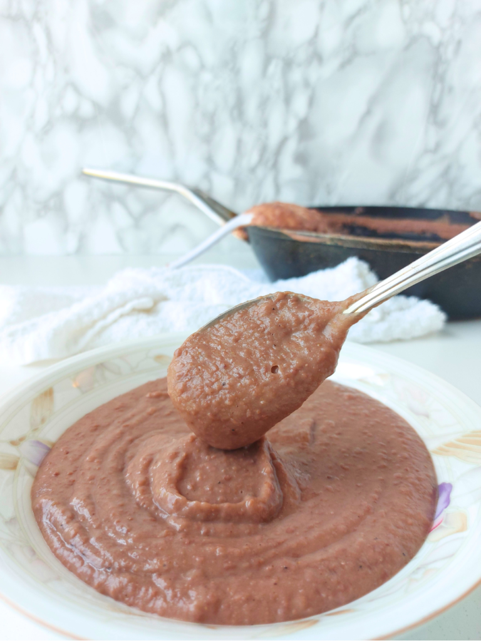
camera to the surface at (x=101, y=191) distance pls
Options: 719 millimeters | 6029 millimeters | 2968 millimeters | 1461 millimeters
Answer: 719 millimeters
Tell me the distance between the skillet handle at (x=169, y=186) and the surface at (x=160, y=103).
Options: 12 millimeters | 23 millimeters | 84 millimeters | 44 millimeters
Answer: 84 millimeters
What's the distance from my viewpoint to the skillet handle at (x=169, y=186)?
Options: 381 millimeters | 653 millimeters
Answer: 653 millimeters
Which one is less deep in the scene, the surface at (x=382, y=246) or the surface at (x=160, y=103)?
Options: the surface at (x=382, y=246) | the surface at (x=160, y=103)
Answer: the surface at (x=382, y=246)
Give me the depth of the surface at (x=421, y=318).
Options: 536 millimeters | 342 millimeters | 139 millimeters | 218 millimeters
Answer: 536 millimeters
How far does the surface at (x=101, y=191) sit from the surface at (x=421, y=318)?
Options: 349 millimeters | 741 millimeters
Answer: 349 millimeters
